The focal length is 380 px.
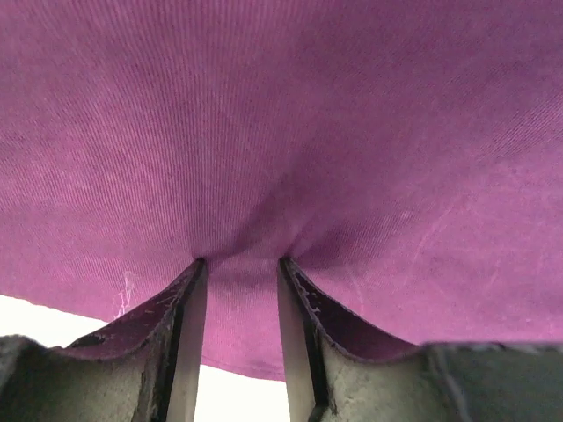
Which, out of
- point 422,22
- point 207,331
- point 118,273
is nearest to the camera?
point 422,22

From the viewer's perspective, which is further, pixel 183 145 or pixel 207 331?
pixel 207 331

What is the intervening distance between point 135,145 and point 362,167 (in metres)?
0.069

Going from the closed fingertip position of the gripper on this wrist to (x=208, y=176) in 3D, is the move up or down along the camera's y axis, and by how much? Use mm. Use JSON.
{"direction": "up", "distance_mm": 32}

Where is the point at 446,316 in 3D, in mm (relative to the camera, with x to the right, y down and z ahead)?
(69, 44, 164)

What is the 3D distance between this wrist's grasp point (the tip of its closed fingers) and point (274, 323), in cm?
3.5

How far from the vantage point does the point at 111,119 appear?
4.13 inches

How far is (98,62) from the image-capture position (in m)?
0.095

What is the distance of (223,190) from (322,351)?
0.069m

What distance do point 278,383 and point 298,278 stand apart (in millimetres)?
105

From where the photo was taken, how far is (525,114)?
0.110 metres

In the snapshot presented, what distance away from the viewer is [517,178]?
0.404ft

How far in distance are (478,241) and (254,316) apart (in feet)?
0.297

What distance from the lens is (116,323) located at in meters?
0.082

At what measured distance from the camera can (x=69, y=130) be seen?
106mm

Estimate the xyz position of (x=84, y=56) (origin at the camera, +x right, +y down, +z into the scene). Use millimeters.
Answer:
(-51, -40, 94)

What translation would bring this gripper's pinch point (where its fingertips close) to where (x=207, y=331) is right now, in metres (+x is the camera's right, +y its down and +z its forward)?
(-0.017, 0.032, 0.018)

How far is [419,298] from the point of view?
0.156 metres

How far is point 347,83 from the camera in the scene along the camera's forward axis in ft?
0.337

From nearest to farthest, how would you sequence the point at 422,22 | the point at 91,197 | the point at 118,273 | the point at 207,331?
1. the point at 422,22
2. the point at 91,197
3. the point at 118,273
4. the point at 207,331

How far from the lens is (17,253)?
0.440 ft

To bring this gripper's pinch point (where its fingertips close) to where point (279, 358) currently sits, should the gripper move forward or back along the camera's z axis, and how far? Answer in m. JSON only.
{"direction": "forward", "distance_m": 0.034}

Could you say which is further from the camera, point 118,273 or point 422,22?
point 118,273

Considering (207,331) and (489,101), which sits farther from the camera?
(207,331)

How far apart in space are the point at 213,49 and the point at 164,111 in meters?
0.022

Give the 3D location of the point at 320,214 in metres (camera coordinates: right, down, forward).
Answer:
(0.013, 0.001, 0.130)

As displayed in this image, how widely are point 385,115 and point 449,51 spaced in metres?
0.021
